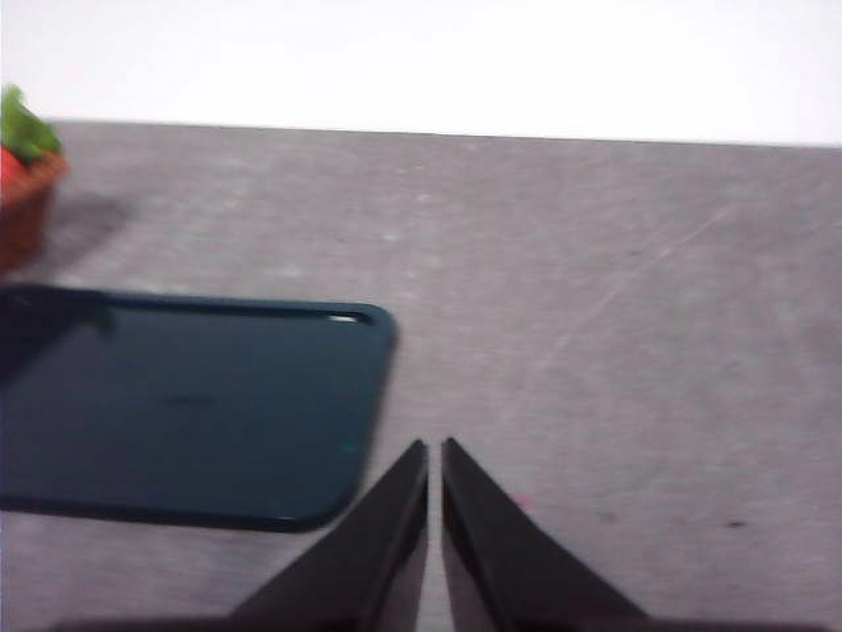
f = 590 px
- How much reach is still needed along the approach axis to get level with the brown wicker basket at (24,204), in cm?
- 28.8 cm
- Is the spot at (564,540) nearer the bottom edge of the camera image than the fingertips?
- yes
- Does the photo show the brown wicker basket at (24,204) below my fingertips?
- no
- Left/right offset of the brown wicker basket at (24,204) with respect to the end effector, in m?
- left 0.268 m
